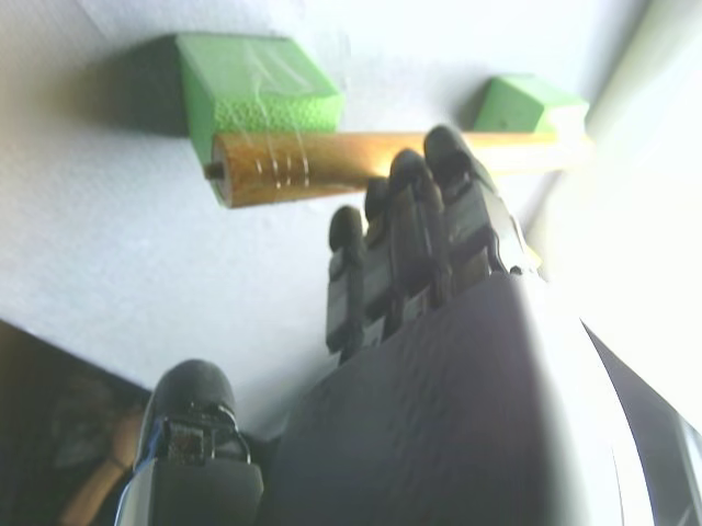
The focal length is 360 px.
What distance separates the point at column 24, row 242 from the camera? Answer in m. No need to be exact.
About 0.20 meters.
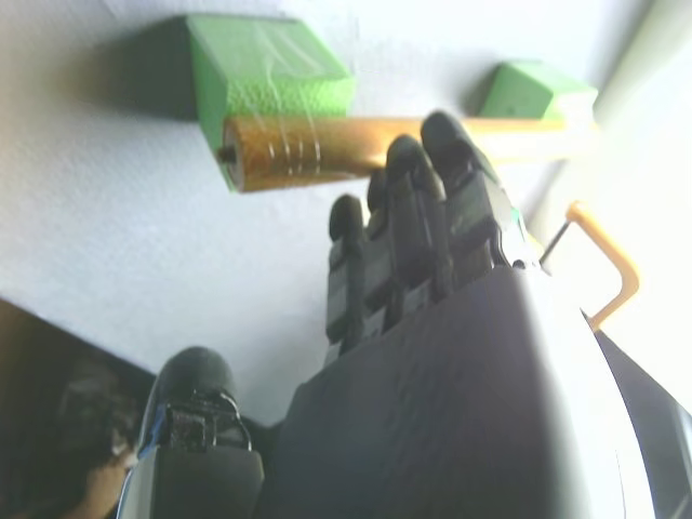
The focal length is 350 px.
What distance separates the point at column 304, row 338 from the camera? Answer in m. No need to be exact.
About 0.48 meters.
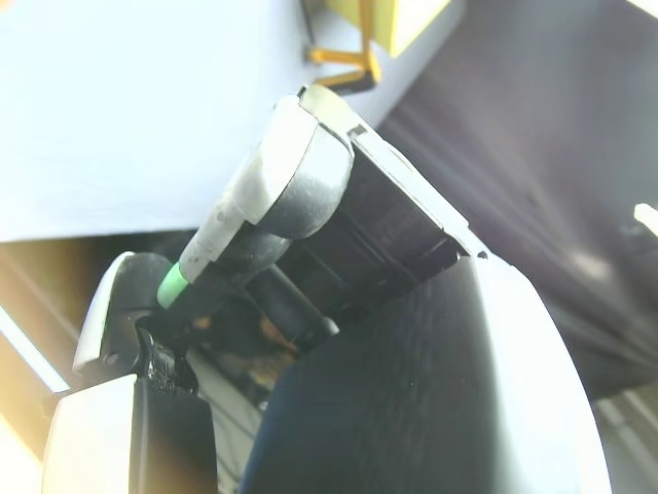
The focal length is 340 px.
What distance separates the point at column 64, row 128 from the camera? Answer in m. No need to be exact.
About 0.25 meters.
